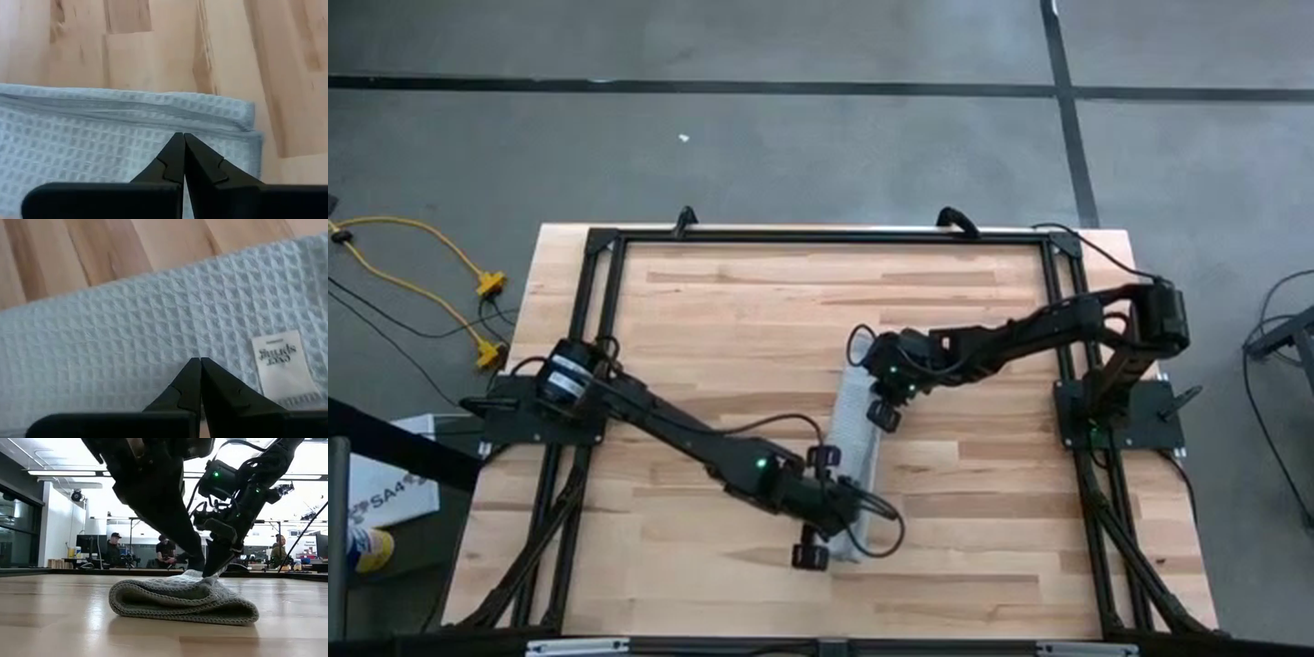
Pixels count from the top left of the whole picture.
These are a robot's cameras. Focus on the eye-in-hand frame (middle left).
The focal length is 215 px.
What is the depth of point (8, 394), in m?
0.13
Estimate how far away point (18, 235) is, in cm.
15.3
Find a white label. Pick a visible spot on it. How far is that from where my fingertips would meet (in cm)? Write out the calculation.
Where the fingertips would meet: at (200, 366), depth ≈ 10.9 cm
White label: at (280, 365), depth ≈ 11.5 cm
Forward = object depth - fingertip depth = 11.5 - 10.9 = 0.6 cm
Right of the fingertips ≈ 4.4 cm
Down from the fingertips ≈ 0.1 cm
Total distance = sqrt(forward^2 + right^2 + down^2) = sqrt(0.6^2 + 4.4^2 + 0.1^2) = 4.4 cm
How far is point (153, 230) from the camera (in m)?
0.14
